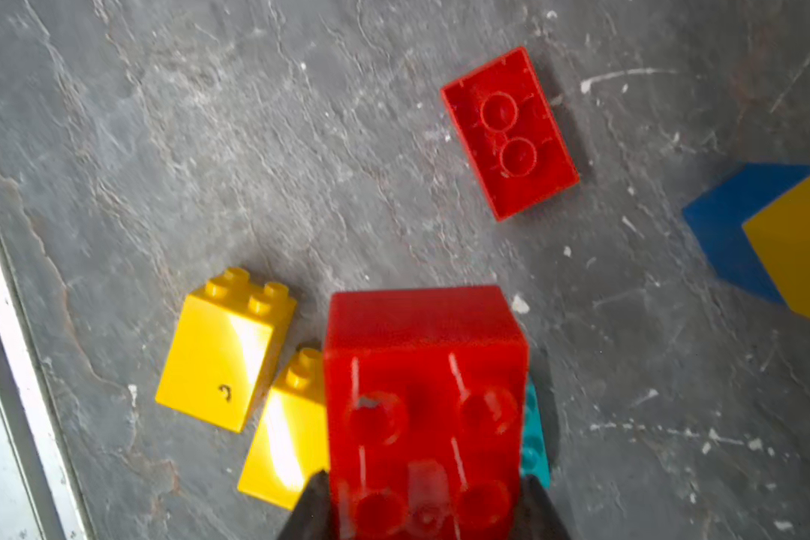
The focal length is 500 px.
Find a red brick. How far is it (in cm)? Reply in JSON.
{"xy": [425, 366], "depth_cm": 7.6}
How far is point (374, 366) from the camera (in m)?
0.08
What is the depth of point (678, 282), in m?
0.20
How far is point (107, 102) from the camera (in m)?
0.20
